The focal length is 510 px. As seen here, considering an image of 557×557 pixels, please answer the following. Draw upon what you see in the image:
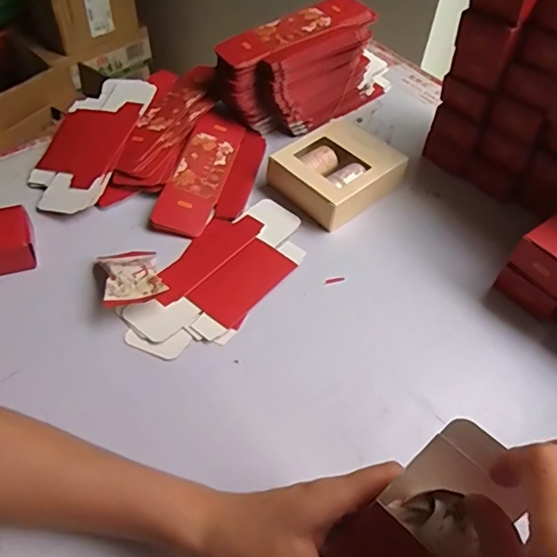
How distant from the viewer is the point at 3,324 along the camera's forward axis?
0.41 metres

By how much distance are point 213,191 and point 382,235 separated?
17.1cm

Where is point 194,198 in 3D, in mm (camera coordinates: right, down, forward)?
(-81, -77, 492)

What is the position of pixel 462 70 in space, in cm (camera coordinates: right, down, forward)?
(17.2, -19.3, 47.1)

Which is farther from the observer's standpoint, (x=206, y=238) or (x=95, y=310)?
(x=206, y=238)

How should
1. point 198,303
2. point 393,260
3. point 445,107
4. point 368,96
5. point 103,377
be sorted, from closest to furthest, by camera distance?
point 103,377, point 198,303, point 393,260, point 445,107, point 368,96

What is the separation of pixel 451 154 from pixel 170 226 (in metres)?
0.30

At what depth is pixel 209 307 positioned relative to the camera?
42.0 cm

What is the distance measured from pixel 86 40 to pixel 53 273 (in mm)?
1369

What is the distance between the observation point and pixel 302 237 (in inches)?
18.60

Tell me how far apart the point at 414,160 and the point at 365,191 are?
115 mm

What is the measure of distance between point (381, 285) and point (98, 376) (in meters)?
0.24

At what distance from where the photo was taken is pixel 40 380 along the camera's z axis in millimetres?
380

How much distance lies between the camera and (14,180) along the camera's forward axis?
0.51 metres

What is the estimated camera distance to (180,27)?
5.575ft

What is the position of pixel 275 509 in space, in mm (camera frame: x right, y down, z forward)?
(-2, 121, 266)

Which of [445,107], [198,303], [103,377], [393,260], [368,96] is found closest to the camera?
[103,377]

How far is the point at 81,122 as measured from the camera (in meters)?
0.55

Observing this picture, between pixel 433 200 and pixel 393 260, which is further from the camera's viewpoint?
pixel 433 200

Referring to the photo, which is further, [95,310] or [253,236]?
[253,236]

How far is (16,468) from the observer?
0.908ft

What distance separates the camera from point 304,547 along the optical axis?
251 millimetres

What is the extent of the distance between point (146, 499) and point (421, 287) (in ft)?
0.93
